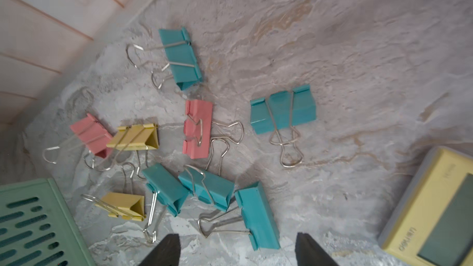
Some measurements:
Is the teal clip less than 11 cm from where the fingers end? Write 1 for yes and 0 for no. 1
Is the gripper more to the left than the mint-green file holder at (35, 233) is? Write 1 for yes and 0 for no. 0
How far forward must the end effector still travel before its fingertips draw even with the yellow calculator? 2.1 cm.
